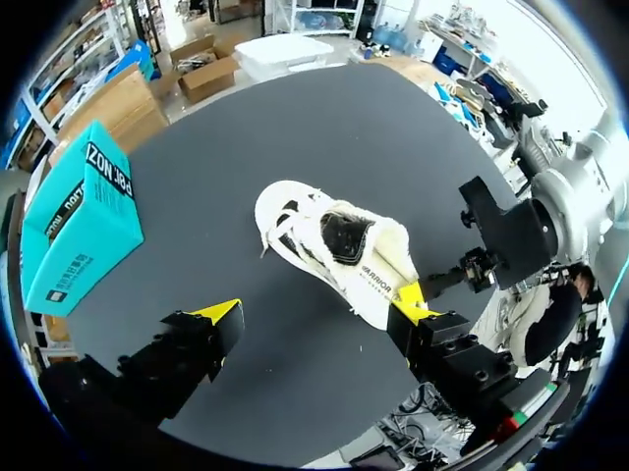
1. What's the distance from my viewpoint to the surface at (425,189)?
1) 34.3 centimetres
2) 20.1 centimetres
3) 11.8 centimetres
1
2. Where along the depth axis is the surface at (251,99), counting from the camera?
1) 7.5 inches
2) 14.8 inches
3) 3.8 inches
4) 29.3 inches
2
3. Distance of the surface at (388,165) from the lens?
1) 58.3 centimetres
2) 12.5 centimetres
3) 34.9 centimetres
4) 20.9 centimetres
3
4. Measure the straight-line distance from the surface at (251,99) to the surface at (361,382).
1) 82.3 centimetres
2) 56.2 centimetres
2
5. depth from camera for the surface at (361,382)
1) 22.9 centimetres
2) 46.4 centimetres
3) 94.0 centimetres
1
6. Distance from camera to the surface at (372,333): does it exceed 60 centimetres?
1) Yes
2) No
2
